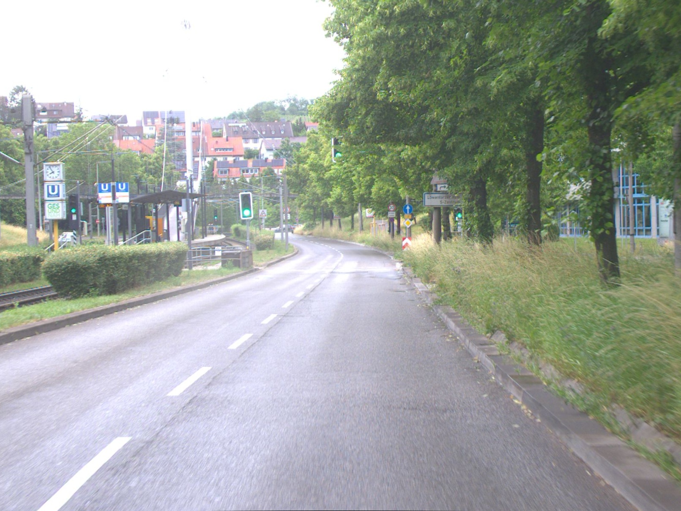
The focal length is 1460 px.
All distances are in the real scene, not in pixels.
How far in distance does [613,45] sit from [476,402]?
201 inches

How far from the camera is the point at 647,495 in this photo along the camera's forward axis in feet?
26.8

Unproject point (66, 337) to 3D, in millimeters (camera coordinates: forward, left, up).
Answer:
(22786, 4290, -1270)

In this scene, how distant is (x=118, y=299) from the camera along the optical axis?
32.8 m

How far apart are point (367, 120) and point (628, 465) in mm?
28287

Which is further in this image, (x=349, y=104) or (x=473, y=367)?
(x=349, y=104)

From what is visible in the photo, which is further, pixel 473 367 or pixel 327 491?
pixel 473 367

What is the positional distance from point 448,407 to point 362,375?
11.6 feet

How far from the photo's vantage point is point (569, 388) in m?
13.6

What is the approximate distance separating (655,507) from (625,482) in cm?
95

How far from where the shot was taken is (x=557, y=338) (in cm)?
1478

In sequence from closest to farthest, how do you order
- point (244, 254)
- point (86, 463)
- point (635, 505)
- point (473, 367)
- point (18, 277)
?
point (635, 505), point (86, 463), point (473, 367), point (18, 277), point (244, 254)

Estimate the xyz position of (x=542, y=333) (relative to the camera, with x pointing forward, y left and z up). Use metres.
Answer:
(15.97, -2.21, -0.85)

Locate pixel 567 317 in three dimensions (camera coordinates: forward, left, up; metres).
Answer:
(14.28, -2.22, -0.61)

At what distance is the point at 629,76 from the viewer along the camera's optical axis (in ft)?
56.3

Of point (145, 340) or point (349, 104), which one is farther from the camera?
point (349, 104)

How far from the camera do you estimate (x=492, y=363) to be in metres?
18.1

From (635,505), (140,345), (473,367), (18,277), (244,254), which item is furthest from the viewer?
(244,254)

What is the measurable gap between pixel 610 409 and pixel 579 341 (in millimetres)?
2175

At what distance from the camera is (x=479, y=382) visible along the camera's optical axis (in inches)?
626

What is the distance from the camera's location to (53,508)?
8382 millimetres

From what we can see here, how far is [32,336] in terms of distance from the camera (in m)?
21.8

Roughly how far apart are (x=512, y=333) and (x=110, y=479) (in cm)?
953
